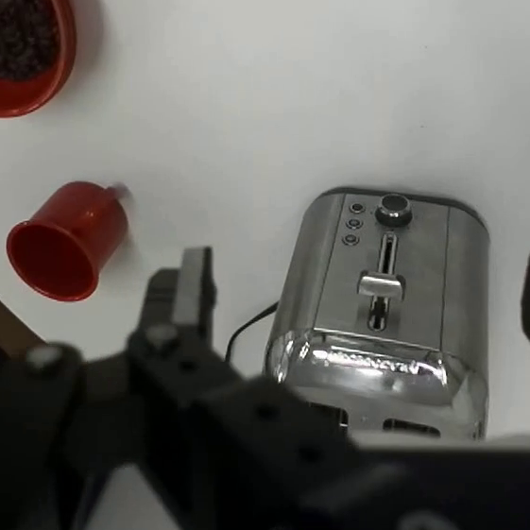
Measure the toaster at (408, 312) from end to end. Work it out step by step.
Physical span ≈ 14.7 cm
Edge pixels: (277, 303), (488, 318)
Span in pixels = √((488 - 277)² + (318 - 303)²) = 212 px
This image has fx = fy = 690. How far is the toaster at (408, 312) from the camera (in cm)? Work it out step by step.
Depth = focal length · physical span / span in pixels = 690 · 14.7 / 212 = 47.8 cm
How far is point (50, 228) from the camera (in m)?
0.67
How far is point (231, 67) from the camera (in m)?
0.56
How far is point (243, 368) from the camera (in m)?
0.76
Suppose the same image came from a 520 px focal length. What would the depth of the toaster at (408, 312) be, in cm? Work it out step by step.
Depth = focal length · physical span / span in pixels = 520 · 14.7 / 212 = 36.1 cm
